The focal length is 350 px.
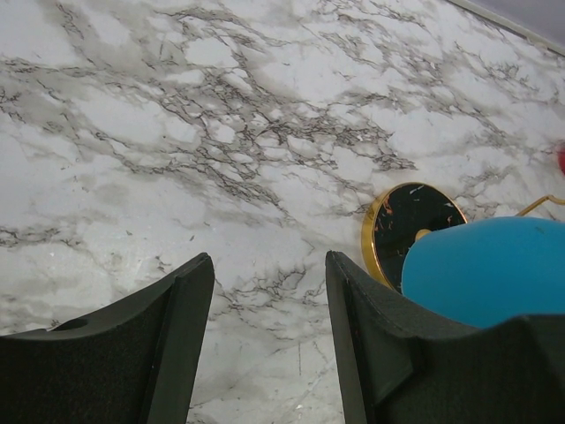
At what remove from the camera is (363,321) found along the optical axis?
8.6 centimetres

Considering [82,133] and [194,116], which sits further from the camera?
[194,116]

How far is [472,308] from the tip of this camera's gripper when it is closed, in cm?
12.2

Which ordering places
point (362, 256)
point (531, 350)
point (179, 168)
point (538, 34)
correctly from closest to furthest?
point (531, 350) < point (179, 168) < point (362, 256) < point (538, 34)

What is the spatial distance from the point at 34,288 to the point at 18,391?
0.283 metres

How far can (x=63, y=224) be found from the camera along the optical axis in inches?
11.44

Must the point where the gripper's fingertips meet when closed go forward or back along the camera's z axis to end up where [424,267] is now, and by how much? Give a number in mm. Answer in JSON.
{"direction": "forward", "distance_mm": 71}

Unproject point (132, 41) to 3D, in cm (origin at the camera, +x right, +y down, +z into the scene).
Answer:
(-15.8, -18.0, 35.3)

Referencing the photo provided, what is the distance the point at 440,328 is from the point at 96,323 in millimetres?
72

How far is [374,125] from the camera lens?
0.447 meters

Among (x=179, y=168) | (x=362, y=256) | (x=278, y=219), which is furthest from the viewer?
(x=362, y=256)

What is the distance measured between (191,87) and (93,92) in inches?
3.69

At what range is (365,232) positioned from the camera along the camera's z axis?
39.1 cm

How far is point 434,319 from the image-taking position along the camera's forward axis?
3.03 inches

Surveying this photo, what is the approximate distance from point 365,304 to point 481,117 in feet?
1.819

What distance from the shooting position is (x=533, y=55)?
63.6cm

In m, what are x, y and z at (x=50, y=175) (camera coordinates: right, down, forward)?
(-0.203, -0.036, 0.296)

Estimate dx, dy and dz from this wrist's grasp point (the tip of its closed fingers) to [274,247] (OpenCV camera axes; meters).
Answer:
(-0.005, 0.013, 0.206)

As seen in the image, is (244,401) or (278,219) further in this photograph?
(278,219)

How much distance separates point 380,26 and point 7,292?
0.539 m

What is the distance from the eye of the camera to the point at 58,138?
0.306m

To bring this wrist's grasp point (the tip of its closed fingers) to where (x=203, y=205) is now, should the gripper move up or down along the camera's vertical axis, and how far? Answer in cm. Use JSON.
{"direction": "up", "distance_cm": 3.0}

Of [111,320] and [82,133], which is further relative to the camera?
[82,133]

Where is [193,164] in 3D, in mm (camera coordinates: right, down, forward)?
(-92, -52, 345)

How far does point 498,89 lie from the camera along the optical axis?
56.7cm

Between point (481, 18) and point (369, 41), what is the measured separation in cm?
27.7

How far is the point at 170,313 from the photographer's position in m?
0.094
